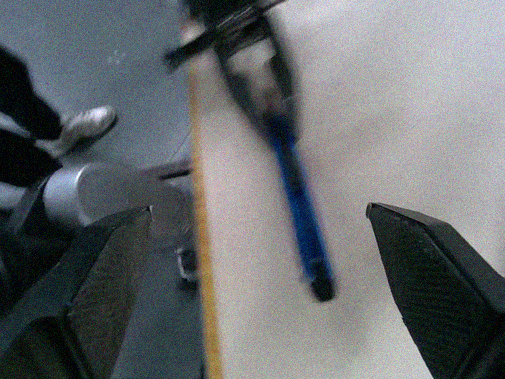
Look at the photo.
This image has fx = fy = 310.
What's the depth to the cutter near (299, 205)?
Approx. 17.5 cm
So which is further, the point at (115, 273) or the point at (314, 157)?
The point at (314, 157)
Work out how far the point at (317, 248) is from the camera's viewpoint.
Approx. 16.4 cm
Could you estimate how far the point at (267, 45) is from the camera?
Approx. 21.4 cm
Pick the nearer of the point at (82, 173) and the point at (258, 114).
The point at (258, 114)
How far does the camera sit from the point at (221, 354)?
Approx. 16.0 cm
